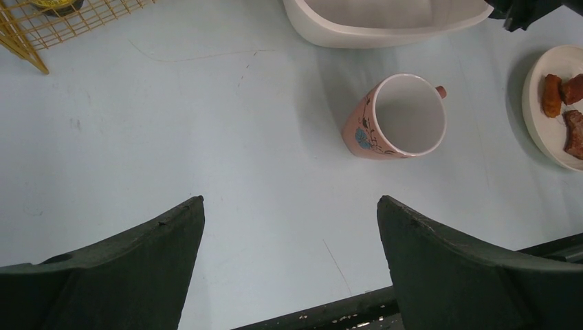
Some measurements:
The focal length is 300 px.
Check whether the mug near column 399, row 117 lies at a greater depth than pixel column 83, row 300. Yes
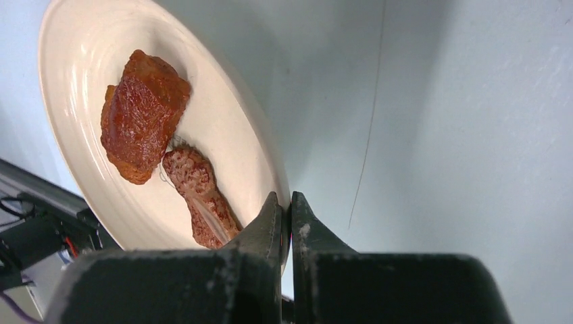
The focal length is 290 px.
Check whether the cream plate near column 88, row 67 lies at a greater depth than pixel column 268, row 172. Yes
